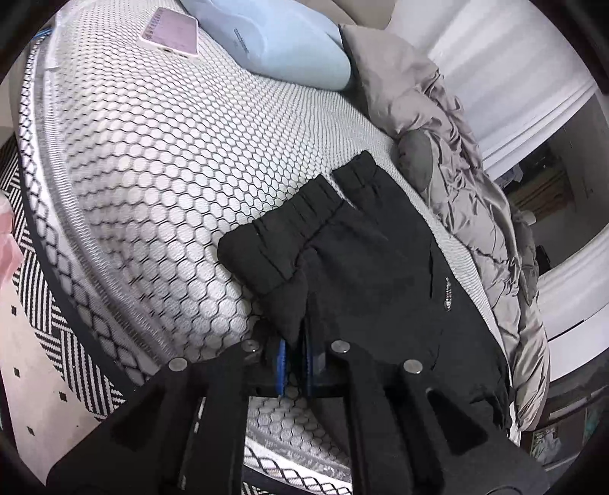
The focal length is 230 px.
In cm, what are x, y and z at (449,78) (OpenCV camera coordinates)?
(121.3, -129.6, 124.1)

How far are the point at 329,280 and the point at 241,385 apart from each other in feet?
0.395

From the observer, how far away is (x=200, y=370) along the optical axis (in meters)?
0.068

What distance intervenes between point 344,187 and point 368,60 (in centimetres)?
52.0

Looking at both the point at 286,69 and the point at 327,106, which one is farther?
the point at 327,106

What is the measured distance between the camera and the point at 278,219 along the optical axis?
0.158m

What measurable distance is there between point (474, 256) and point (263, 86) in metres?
0.859

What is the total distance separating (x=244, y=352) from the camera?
0.081 m

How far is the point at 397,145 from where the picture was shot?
27.52 inches

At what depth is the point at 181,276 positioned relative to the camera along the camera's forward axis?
0.113 meters

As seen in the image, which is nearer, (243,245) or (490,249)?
(243,245)

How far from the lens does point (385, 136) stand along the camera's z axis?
671 millimetres

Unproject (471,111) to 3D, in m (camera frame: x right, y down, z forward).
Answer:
(1.412, -1.048, 1.298)

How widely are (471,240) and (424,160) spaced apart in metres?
0.334

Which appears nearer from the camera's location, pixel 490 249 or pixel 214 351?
pixel 214 351

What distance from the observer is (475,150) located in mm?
718

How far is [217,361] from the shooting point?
72 mm

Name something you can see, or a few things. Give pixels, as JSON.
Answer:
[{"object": "honeycomb-patterned mattress", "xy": [160, 160]}, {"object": "phone", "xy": [171, 32]}]
